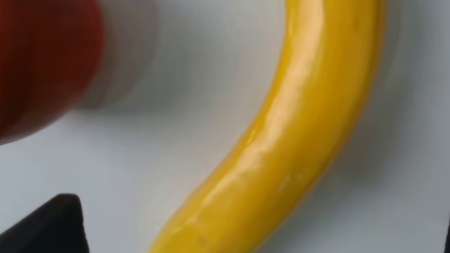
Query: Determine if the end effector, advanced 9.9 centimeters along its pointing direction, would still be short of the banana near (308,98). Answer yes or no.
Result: No
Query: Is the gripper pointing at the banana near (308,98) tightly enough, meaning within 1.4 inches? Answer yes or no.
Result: Yes
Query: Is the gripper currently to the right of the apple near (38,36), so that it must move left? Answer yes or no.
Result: Yes
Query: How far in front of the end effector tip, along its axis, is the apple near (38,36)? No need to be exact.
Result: 0.05 meters ahead.
